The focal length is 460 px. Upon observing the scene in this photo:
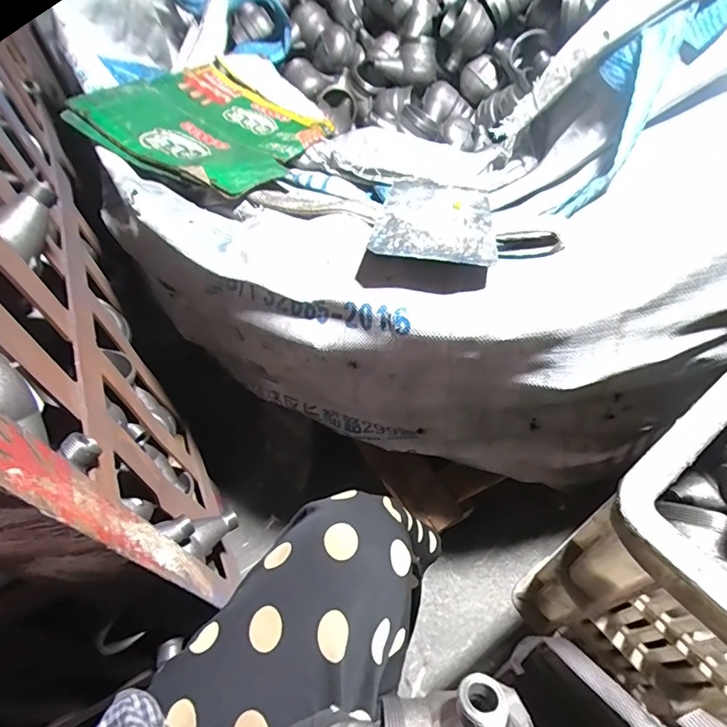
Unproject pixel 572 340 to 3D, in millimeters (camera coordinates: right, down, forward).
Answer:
(189, -21, 414)

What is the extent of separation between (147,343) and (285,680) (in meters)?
0.85

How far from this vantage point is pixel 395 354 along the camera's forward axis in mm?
450

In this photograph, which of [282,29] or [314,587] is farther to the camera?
[282,29]

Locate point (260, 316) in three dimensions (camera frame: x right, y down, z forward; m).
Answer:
(-0.111, -0.051, 0.496)

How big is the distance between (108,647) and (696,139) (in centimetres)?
75.7

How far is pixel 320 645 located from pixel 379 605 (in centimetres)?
4.8

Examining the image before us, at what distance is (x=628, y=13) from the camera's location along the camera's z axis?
0.46 meters

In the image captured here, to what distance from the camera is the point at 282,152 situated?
630 millimetres

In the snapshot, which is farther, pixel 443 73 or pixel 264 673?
pixel 443 73

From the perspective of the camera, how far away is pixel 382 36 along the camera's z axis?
0.92m

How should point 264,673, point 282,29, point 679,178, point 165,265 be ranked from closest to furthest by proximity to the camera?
point 264,673, point 679,178, point 165,265, point 282,29

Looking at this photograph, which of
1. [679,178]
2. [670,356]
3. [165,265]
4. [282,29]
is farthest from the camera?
[282,29]

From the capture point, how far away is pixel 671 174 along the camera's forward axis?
0.47 metres

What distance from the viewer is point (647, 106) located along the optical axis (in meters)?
0.44

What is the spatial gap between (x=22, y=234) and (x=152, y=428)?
0.865 ft

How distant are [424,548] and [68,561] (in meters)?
0.37

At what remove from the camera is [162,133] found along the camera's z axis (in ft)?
1.96

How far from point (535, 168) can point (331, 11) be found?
649 millimetres

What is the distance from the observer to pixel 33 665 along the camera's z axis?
0.42 m

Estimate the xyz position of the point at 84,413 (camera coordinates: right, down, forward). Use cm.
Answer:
(-23.2, 4.2, 38.0)

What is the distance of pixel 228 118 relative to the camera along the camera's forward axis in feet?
2.18

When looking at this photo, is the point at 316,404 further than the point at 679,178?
Yes
